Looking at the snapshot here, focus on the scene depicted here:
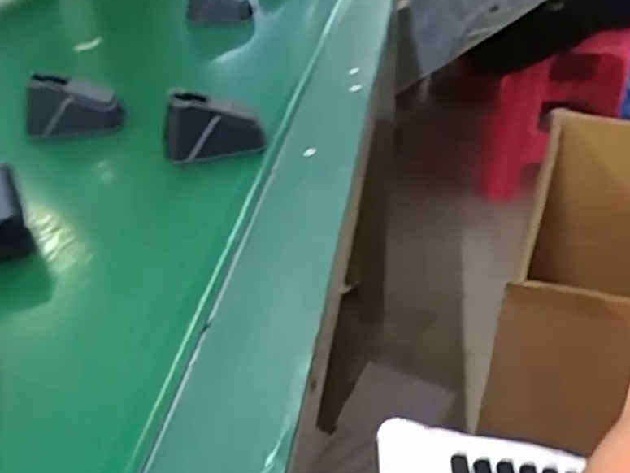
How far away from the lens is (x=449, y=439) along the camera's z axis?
0.791ft

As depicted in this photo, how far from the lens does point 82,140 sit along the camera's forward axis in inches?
19.22

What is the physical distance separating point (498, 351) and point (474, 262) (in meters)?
0.885

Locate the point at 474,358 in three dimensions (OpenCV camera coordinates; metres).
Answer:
(0.285, 0.219, 1.161)

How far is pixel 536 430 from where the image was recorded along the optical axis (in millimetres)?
671

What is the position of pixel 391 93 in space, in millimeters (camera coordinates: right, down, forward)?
(112, -209, 954)

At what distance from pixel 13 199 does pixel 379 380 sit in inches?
35.23

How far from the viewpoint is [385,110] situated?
998mm

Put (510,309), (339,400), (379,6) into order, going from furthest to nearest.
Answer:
(339,400)
(379,6)
(510,309)

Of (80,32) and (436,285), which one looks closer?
(80,32)

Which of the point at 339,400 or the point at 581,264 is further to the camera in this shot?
the point at 339,400

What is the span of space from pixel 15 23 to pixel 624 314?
88.2 centimetres

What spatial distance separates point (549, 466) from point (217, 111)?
0.301 meters

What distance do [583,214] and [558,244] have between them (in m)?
0.050

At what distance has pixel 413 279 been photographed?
4.894 feet

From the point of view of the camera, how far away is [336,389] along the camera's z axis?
125.1 cm

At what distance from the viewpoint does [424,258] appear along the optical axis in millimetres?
1480

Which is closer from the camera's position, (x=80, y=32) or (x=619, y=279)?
(x=619, y=279)

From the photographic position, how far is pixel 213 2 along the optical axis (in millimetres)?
686

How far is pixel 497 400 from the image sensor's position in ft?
2.171

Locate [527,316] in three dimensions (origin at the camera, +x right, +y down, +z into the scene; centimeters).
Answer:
(19.4, 7.3, 59.3)

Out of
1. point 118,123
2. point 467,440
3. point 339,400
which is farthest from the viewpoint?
point 339,400

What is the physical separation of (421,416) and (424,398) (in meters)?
0.033
